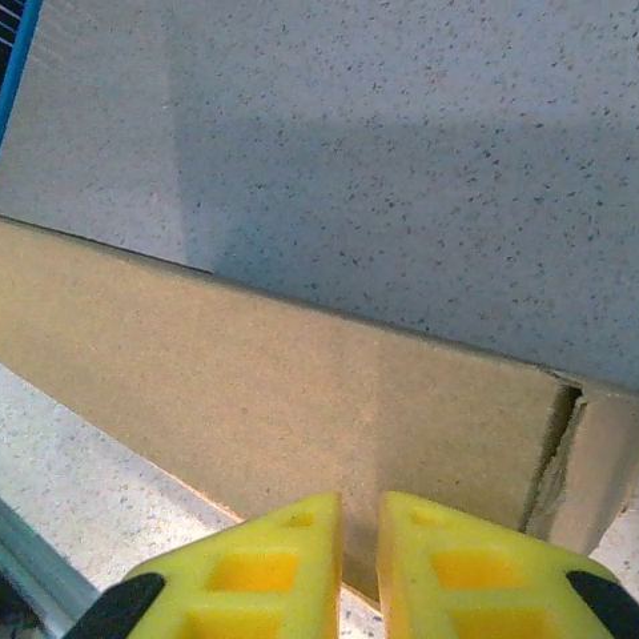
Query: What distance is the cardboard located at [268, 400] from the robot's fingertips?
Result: 3.4 centimeters.
